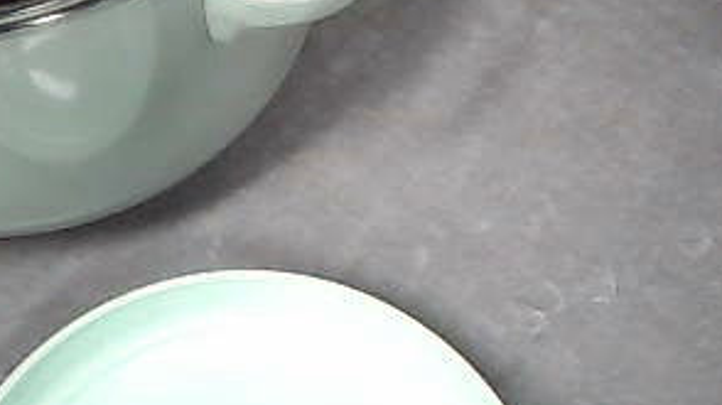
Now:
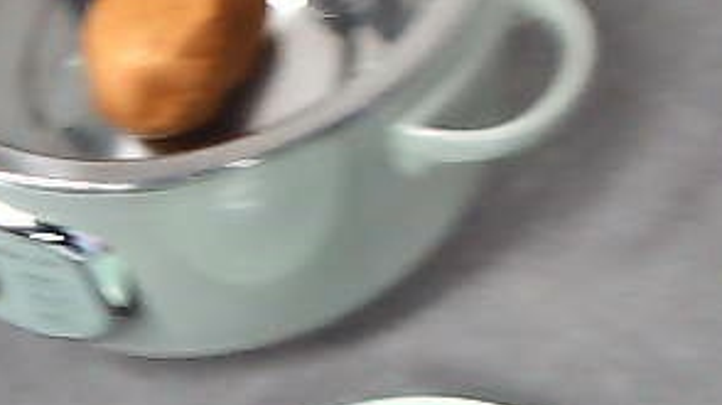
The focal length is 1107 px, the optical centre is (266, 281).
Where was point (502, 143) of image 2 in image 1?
[316, 5]
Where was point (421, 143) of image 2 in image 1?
[234, 6]
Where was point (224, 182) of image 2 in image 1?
[29, 39]
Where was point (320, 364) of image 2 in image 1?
[137, 243]
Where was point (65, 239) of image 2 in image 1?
out of view
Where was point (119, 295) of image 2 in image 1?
out of view
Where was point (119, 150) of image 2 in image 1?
out of view
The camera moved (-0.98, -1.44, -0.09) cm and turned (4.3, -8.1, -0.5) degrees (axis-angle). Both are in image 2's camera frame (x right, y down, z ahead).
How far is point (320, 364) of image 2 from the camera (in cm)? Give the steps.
Same point in image 1: (137, 243)
Lens distortion: small
Corrected for the turn = (137, 243) rotated by (-4.3, 8.1, 0.5) degrees = (294, 326)
Parallax in y = 326 − 364 = -38 px
Pixels from centre = 326 − 281 = 45 px
Depth = (focal length × move down − pixels from centre × move ahead) ÷ parallax = (1107 × (-1.44) − 45 × (-0.09)) ÷ (-38) = (-1594.08 − (-4.05)) ÷ (-38) = -1590.03 ÷ (-38) = 41.8 cm
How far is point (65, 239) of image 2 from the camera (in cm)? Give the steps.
Same point in image 1: out of view, so can't triangulate
Depth by eye ≈ 33.5 cm
